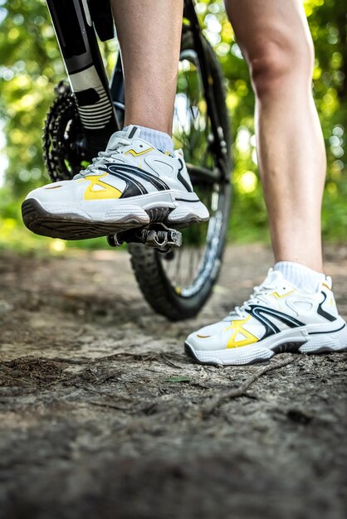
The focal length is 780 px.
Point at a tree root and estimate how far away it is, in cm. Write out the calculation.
Pixel: (241, 387)
Edge pixels: (202, 411), (294, 356)
Apparent span = √((294 − 202)² + (411 − 356)²) = 107 px
Actual span ≈ 13.5 cm
Depth = focal length × actual span ÷ apparent span = 780 × 13.5 ÷ 107 = 98.4 cm
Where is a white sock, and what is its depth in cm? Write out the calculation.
Pixel: (300, 275)
Edge pixels: (275, 264), (319, 283)
Apparent span = √((319 − 275)² + (283 − 264)²) = 48 px
Actual span ≈ 7.8 cm
Depth = focal length × actual span ÷ apparent span = 780 × 7.8 ÷ 48 = 126.8 cm
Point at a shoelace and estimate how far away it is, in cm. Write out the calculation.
Pixel: (105, 156)
Edge pixels: (76, 176), (127, 138)
Apparent span = √((127 − 76)² + (176 − 138)²) = 64 px
Actual span ≈ 9.4 cm
Depth = focal length × actual span ÷ apparent span = 780 × 9.4 ÷ 64 = 114.6 cm
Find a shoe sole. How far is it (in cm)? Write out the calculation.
Pixel: (113, 216)
Edge pixels: (23, 221), (206, 210)
Apparent span = √((206 − 23)² + (221 − 210)²) = 183 px
Actual span ≈ 26.1 cm
Depth = focal length × actual span ÷ apparent span = 780 × 26.1 ÷ 183 = 111.2 cm
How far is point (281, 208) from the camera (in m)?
1.311
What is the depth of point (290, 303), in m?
1.249
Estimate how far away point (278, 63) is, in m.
1.333
